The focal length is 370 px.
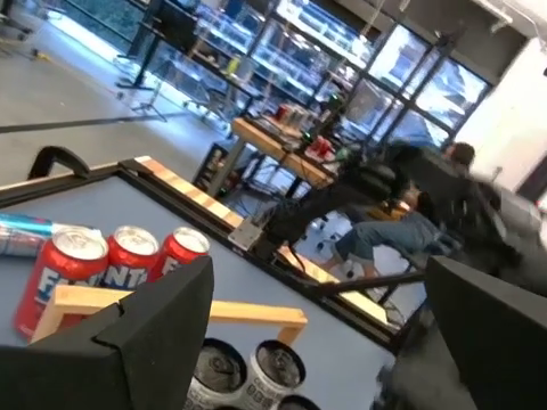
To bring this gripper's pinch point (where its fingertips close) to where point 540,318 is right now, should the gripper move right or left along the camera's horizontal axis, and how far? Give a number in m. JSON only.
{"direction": "right", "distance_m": 0.035}

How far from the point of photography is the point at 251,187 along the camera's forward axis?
3344 millimetres

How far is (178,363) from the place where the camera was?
81mm

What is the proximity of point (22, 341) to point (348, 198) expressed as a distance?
43.7 centimetres

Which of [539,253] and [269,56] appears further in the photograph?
[269,56]

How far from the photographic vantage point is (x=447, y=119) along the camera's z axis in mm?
4412

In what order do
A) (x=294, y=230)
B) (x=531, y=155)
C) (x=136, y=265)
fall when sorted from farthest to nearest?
(x=531, y=155) > (x=294, y=230) > (x=136, y=265)

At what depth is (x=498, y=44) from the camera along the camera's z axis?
4.345m

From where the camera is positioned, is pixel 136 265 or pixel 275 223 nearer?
pixel 136 265

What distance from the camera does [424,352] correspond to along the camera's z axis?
0.266m

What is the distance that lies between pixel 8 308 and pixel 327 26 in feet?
14.419

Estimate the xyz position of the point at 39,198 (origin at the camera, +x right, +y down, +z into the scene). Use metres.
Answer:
(-0.411, -0.011, 0.657)

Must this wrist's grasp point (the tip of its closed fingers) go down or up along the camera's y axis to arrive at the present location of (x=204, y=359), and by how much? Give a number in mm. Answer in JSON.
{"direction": "down", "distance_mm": 109}

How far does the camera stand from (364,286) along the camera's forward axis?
839mm

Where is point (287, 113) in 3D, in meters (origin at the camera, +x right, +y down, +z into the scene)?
(0.125, -0.791, 3.196)

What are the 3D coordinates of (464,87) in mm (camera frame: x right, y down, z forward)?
(2286, -1412, 4333)

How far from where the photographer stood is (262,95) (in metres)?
4.306

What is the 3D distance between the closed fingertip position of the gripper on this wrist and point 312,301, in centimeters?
77.9

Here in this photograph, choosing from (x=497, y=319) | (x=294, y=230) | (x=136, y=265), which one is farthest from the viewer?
(x=294, y=230)

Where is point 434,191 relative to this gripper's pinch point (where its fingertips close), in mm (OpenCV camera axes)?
(144, -33, 246)

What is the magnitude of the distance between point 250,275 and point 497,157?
4.509 metres

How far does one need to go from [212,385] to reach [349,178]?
0.323 meters

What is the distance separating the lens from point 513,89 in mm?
4266

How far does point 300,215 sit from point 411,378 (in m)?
0.467

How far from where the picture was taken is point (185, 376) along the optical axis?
3.36 inches

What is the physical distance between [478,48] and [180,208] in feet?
15.785

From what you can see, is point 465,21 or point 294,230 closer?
point 294,230
